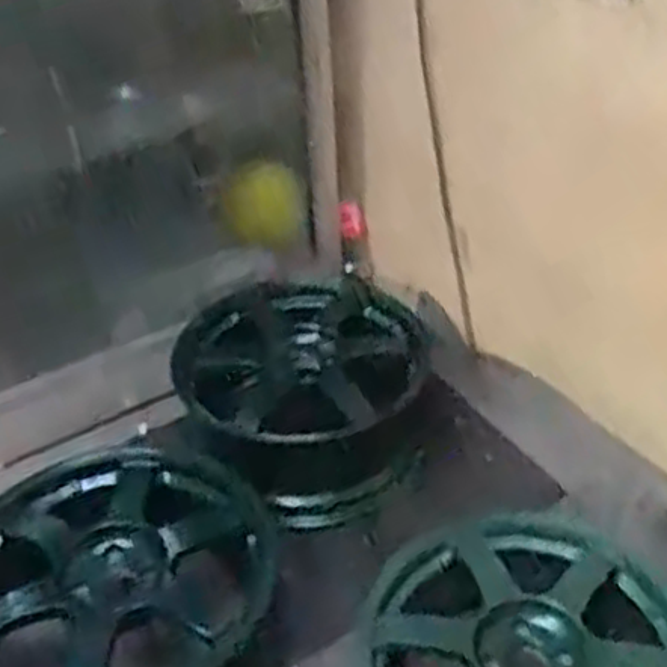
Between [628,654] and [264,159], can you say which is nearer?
[628,654]

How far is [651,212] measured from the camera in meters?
1.729

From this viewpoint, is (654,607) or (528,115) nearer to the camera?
(654,607)

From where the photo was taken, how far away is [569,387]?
74.11 inches

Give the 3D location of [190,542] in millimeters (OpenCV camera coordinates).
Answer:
(-223, 331, 1646)

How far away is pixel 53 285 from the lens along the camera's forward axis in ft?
6.271

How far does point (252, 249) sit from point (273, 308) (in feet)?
0.895

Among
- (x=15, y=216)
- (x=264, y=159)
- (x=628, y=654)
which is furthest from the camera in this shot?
(x=264, y=159)

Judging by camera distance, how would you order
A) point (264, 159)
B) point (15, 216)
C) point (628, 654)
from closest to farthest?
point (628, 654) < point (15, 216) < point (264, 159)

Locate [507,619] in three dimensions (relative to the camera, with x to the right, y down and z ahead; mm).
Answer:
(261, 422, 1500)

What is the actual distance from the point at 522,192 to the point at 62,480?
99.6 centimetres

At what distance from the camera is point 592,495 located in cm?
190.9

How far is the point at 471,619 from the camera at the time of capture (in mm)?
1508

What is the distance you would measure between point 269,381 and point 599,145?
0.778 metres

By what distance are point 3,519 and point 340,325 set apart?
719 millimetres

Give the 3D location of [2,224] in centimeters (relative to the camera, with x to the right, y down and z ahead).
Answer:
(-57.3, -19.3, 178.8)

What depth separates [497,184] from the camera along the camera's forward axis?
198.4cm

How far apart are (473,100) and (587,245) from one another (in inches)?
14.77

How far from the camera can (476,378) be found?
2.002 metres

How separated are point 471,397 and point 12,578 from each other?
903 mm

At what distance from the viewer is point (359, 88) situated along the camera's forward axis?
2.209 m

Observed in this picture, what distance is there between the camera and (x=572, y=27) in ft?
5.336

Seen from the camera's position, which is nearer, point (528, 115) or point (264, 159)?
point (528, 115)
